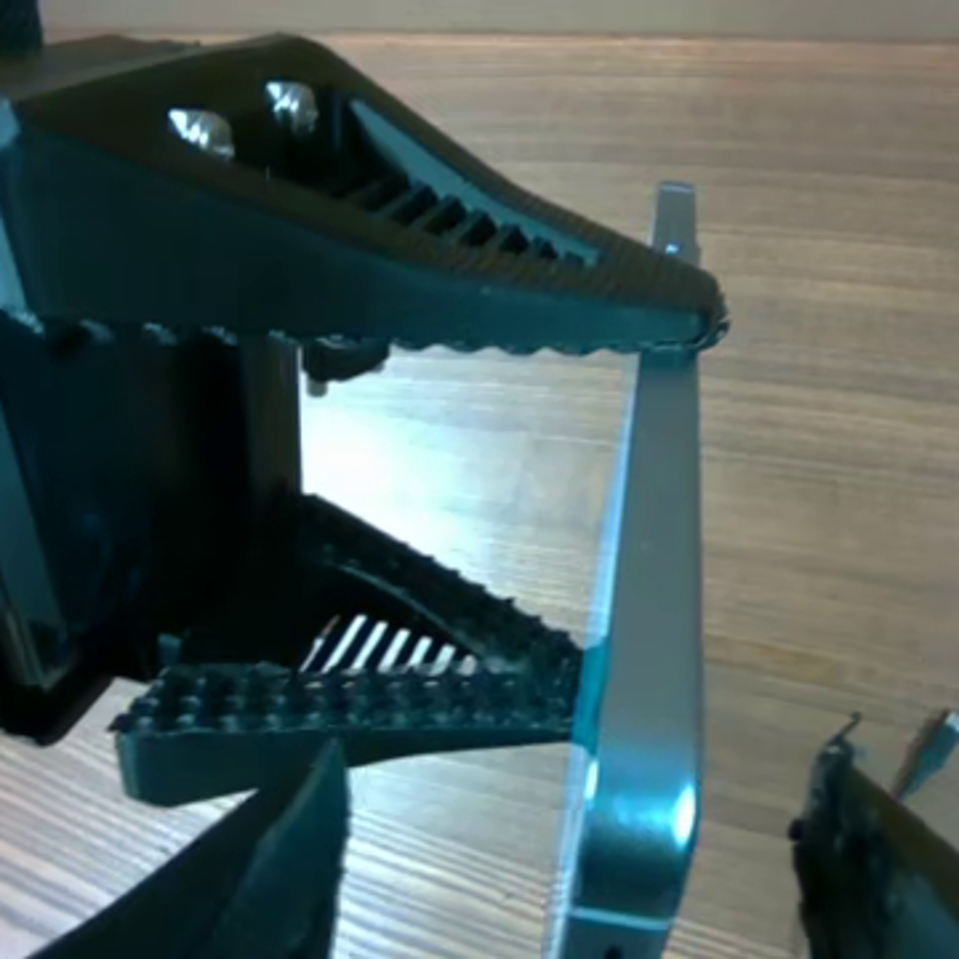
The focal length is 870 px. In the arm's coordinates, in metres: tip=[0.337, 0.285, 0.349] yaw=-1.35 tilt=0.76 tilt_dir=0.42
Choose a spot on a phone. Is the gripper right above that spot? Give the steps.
Phone: at (643, 664)
Spot straight below the gripper: (714, 762)
Gap right in the image ≈ 0.012 m, after correcting for the viewing angle (in raw pixels, the point is left of the landing spot)
Gap up in the image ≈ 0.011 m
Image right, in the arm's axes = (cos(yaw), sin(yaw)) = (cos(-1.35), sin(-1.35)) = (0.219, -0.976)
Image up, in the arm's axes = (-sin(yaw), cos(yaw)) = (0.976, 0.219)
Move = gap right × image right + gap up × image up = 0.012 × (0.219, -0.976) + 0.011 × (0.976, 0.219) = (0.013, -0.009) m
Goal = tip + move = (0.337, 0.285) + (0.013, -0.009) = (0.350, 0.276) m
Distance to move = √(0.013² + (-0.009)²) = 0.016 m
Lined up (within 0.02 m)? 0.016 < 0.02, so yes
